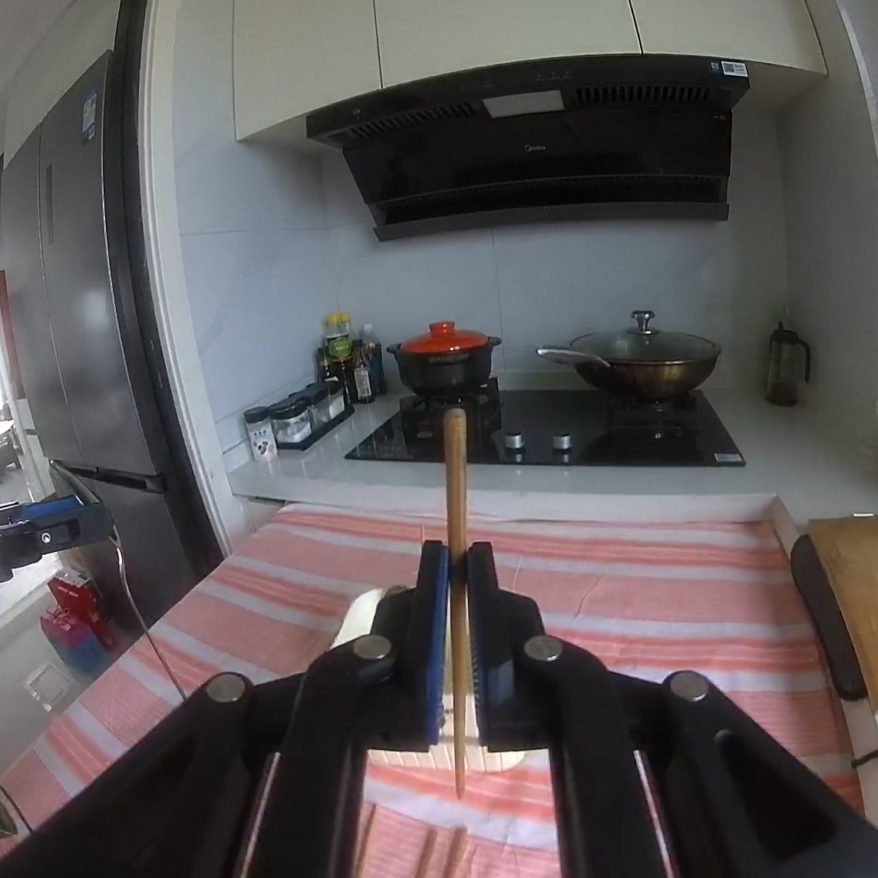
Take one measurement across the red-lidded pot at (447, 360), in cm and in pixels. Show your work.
Physical span ≈ 16.8 cm
Edges: (429, 395), (450, 321)
Apparent span = √((450 − 429)² + (395 − 321)²) = 77 px
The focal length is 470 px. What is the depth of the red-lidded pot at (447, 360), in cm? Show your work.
Distance from the camera = focal length × physical span ÷ apparent span = 470 × 16.8 ÷ 77 = 102.5 cm
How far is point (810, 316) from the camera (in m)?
0.831
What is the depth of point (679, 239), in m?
1.016
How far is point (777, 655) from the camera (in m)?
0.390
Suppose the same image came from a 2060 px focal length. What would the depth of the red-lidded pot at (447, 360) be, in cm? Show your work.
Distance from the camera = focal length × physical span ÷ apparent span = 2060 × 16.8 ÷ 77 = 449.5 cm
